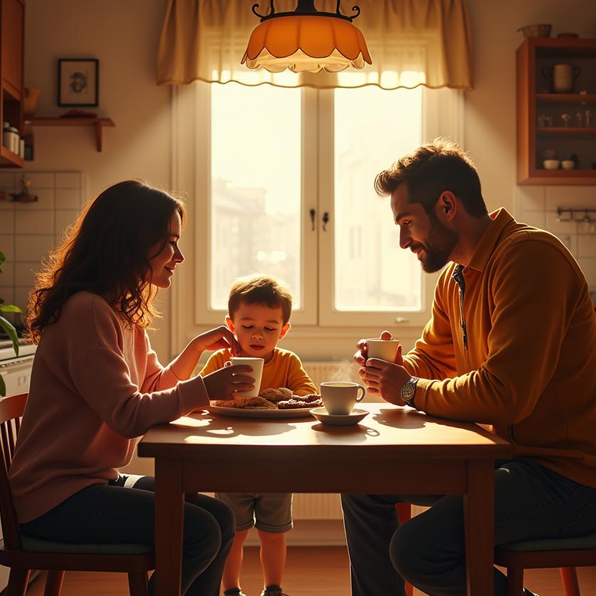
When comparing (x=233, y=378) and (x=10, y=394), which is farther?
(x=10, y=394)

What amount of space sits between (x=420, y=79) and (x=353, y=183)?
1.80 ft

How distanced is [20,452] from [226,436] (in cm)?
52

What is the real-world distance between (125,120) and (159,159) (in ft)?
0.77

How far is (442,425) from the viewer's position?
5.73 feet

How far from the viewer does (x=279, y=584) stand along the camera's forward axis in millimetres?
2689

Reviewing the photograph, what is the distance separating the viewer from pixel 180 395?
5.66 feet

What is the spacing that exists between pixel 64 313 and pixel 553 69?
2.76m

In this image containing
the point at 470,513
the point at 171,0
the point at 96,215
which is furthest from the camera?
the point at 171,0

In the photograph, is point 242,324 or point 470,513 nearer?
point 470,513

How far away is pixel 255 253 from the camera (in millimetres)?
3790

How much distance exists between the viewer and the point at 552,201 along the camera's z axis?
379cm

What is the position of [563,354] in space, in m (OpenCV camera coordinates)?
(0.59, 0.13, 1.80)

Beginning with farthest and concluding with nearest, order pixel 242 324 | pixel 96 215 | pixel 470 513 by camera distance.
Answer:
pixel 242 324 → pixel 96 215 → pixel 470 513

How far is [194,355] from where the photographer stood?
2186 millimetres

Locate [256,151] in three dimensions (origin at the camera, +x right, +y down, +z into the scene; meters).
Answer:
(-0.19, -0.68, 3.79)

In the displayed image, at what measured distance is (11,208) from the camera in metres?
3.76

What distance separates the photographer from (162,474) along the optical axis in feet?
5.05

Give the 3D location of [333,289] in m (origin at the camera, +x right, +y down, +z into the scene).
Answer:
(0.16, -0.04, 3.76)

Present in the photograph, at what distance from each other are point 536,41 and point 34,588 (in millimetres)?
3034

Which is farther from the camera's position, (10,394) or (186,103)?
(186,103)

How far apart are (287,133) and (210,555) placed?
7.91 feet

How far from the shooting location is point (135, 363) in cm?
206
